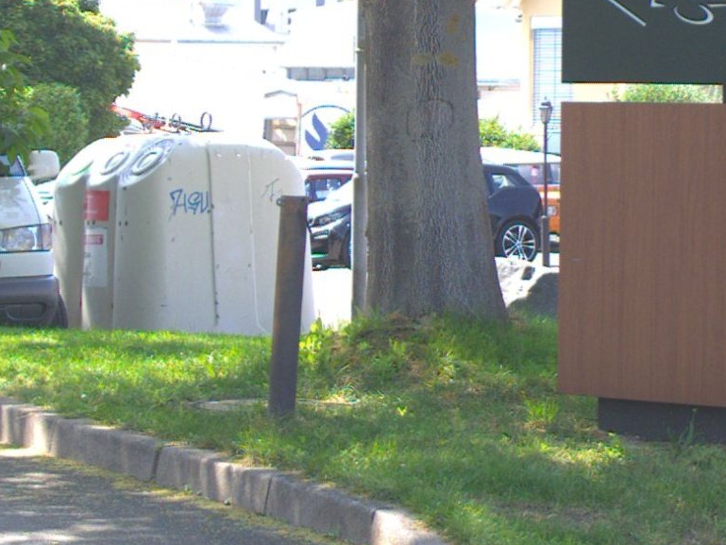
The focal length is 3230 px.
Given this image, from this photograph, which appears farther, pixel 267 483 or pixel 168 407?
pixel 168 407

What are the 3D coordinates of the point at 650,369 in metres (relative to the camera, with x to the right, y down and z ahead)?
(1.05, 0.36, 11.88)

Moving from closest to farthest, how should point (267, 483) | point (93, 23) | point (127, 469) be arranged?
point (267, 483), point (127, 469), point (93, 23)

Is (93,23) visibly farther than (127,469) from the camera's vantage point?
Yes

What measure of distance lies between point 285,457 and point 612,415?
1967mm

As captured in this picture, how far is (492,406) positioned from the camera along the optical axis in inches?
496

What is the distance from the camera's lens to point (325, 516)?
10.3 metres

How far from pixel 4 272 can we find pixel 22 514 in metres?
9.18

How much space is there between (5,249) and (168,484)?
8507 mm

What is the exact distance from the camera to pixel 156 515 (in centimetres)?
1075

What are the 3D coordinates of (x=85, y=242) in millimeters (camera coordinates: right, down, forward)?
(-1975, -215, 23008)

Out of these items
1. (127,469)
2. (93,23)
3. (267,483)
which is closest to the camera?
(267,483)

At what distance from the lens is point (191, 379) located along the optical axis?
13542 mm

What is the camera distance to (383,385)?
1320 centimetres

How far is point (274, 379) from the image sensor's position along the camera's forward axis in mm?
13327

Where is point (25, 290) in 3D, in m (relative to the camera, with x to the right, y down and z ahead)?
(-2.06, 0.11, 19.80)

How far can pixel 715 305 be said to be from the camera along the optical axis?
11.7 m

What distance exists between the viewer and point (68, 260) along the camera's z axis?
2010 centimetres

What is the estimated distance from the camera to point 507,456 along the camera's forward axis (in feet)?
35.0

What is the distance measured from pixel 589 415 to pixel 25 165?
864cm

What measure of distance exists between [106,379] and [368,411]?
185cm

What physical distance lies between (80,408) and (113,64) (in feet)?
168
